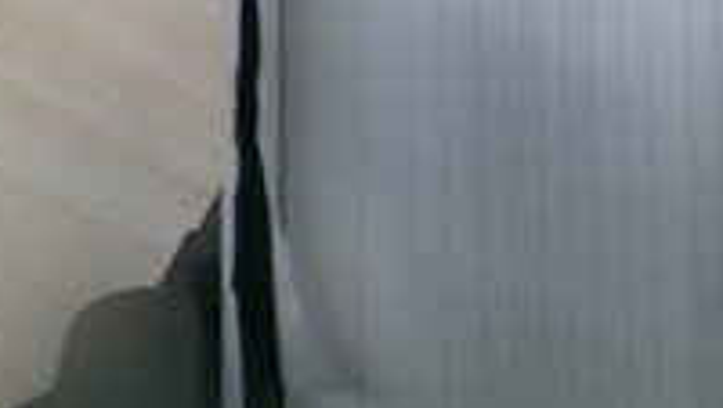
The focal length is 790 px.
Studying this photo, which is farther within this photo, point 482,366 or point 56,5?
point 56,5

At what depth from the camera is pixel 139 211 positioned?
298mm

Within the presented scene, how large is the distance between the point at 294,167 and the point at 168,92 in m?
0.24

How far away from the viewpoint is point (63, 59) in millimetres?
294

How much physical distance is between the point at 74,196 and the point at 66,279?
1.25 inches

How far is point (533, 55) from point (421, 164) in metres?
0.01

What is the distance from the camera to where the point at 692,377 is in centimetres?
6.5

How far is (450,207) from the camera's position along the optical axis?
6.6 cm

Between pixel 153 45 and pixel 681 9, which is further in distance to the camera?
pixel 153 45

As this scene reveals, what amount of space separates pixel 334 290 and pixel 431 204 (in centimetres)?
1.1

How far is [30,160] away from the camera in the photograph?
30.1 cm

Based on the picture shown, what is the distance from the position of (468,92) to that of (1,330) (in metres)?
0.29

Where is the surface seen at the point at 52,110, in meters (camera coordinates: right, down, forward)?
(-0.115, -0.036, 0.297)

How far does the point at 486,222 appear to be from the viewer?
66 millimetres

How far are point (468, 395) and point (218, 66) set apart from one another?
0.779ft

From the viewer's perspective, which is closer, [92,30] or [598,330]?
[598,330]

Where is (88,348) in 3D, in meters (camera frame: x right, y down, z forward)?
(-0.024, 0.013, 0.073)

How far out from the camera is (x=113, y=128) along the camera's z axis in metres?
0.29

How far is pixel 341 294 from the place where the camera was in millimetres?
68

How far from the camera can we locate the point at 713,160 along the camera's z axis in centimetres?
6.3

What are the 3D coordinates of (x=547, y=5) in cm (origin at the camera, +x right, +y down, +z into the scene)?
(1.5, -1.6, 6.3)
